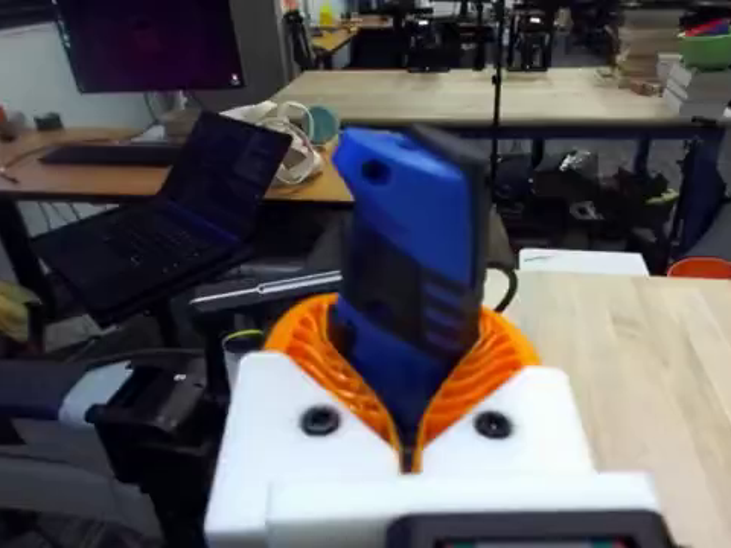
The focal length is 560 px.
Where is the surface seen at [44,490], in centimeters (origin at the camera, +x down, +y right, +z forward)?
(15.5, -22.8, 41.2)

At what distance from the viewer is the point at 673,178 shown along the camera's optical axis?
3101 millimetres

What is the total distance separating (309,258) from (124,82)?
3.187ft

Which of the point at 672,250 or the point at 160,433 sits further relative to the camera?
the point at 672,250

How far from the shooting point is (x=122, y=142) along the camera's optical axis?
1.902 meters

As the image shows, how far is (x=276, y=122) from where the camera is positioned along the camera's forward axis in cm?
151.9

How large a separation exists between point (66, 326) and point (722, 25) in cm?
278.4

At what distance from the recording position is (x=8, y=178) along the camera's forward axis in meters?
1.685

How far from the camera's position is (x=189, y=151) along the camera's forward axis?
43.33 inches

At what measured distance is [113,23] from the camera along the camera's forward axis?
1.781 meters

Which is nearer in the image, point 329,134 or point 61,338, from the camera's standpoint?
point 329,134

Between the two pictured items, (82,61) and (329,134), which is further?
(82,61)

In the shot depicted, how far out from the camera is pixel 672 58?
2138 millimetres

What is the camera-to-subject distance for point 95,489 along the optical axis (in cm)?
39.6

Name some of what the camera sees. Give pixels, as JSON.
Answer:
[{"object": "screwdriver", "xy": [411, 289]}]

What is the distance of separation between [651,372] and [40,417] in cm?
60.9

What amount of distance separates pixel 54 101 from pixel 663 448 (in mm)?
2687

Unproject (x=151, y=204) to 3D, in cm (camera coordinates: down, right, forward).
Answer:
(-13.6, -41.7, 110.9)
